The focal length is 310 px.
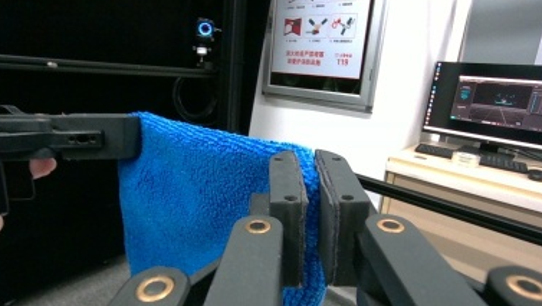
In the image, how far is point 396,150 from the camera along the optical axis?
140.6cm

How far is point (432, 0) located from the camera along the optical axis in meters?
1.377

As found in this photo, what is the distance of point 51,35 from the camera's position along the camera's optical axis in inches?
40.69

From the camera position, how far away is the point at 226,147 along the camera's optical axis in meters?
0.139

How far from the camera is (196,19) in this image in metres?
1.421

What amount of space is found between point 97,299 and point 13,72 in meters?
0.996

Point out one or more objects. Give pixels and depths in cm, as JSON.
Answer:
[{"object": "cloth", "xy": [190, 193], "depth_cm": 15.7}]

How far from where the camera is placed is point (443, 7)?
149.6 centimetres

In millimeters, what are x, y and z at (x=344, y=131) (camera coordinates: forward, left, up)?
(1446, -340, 100)

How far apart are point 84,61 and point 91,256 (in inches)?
36.58

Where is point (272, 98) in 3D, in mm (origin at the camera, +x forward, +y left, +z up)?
(1703, -8, 297)

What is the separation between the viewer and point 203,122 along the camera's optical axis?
61.64 inches

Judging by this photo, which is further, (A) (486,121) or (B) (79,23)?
(A) (486,121)

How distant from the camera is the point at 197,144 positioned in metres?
0.153

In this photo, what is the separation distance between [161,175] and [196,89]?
1.422 meters

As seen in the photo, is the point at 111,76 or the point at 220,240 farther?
the point at 111,76

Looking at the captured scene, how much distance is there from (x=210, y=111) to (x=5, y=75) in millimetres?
783
